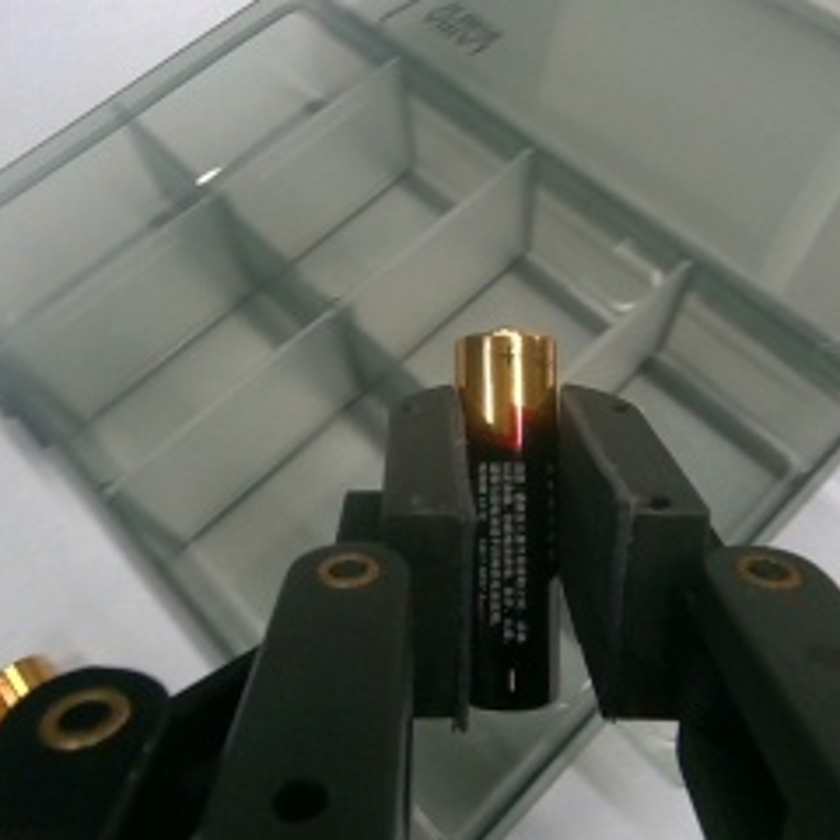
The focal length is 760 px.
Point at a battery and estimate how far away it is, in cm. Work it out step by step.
Pixel: (505, 358)
Edge pixels: (505, 330), (510, 708)
Apparent size = √((510 - 505)² + (708 - 330)²) = 378 px
Actual size ≈ 4.8 cm
Distance = focal length · actual size / apparent size = 760 · 4.8 / 378 = 9.7 cm
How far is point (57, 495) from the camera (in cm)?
20.6
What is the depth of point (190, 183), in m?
0.200
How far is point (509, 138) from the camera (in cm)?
19.9
